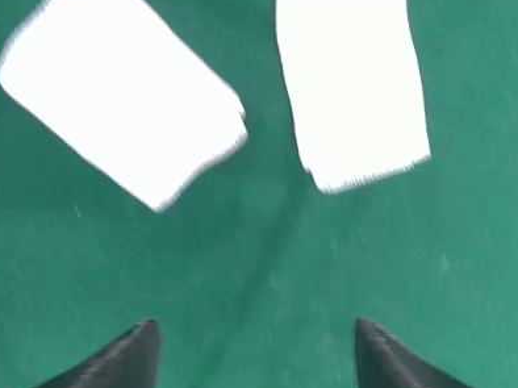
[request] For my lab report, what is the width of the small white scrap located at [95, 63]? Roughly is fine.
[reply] 5 centimetres.
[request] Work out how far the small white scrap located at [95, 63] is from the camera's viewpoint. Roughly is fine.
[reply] 16 centimetres.
